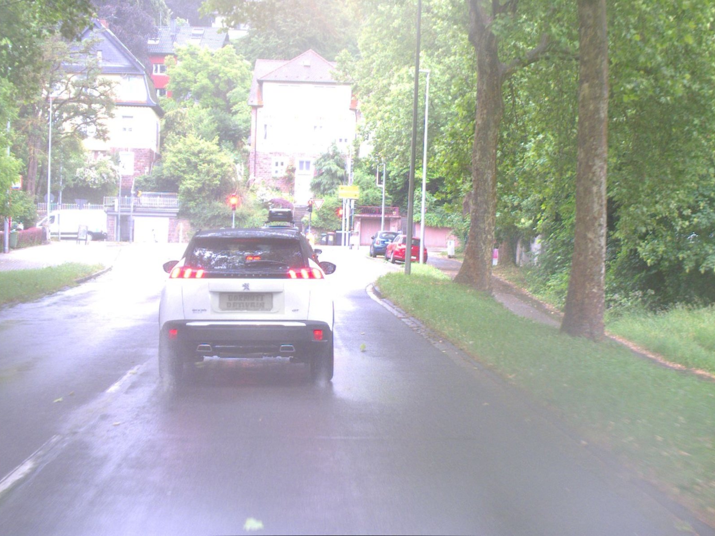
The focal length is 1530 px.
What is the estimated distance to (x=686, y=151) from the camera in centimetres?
3829

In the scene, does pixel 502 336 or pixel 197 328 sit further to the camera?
pixel 502 336

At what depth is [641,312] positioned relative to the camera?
4694 cm

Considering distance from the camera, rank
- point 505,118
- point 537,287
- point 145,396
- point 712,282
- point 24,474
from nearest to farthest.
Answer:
point 24,474, point 145,396, point 505,118, point 712,282, point 537,287

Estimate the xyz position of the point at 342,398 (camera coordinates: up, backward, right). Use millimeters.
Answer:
(-1226, -14497, -146)

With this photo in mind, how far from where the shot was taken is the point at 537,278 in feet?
222

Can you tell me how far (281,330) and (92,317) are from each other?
1.78 metres

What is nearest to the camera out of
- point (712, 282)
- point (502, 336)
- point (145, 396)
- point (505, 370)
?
point (145, 396)

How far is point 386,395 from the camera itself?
47.3 ft

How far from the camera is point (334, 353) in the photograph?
1462cm

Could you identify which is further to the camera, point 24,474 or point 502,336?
point 502,336

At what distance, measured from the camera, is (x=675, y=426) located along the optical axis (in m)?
11.3

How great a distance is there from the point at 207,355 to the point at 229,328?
0.38 meters

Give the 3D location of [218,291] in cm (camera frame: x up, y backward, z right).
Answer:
(-23, -1447, -131)

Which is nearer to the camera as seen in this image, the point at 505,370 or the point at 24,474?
the point at 24,474

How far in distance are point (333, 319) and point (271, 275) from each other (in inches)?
28.5

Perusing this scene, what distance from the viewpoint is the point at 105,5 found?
30.4 m

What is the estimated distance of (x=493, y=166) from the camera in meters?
37.5

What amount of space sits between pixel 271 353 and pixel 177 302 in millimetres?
1019

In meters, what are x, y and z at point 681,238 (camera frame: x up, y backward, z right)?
(0.91, -47.10, 9.93)

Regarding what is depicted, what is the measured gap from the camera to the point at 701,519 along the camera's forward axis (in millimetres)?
8193

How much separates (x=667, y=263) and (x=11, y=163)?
21.8 metres

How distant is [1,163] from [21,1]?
47.6 feet
